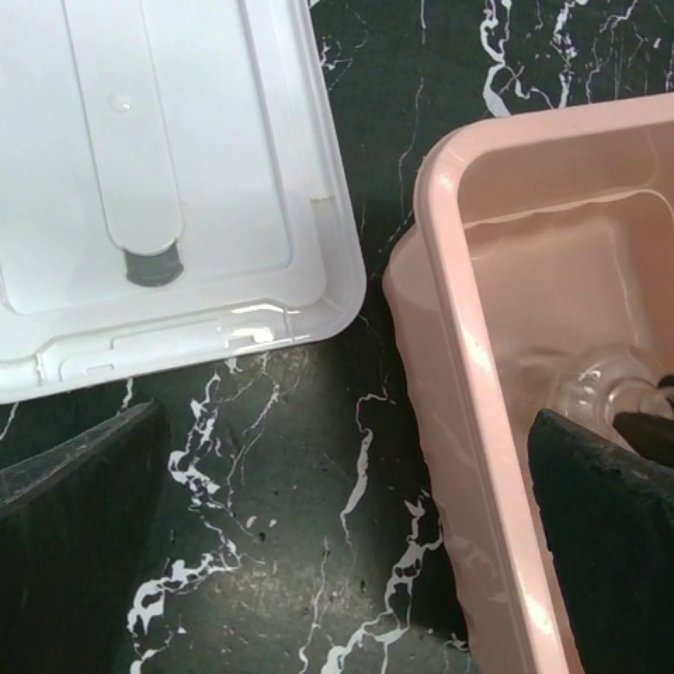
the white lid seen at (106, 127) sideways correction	left by 131 mm
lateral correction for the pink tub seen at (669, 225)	right
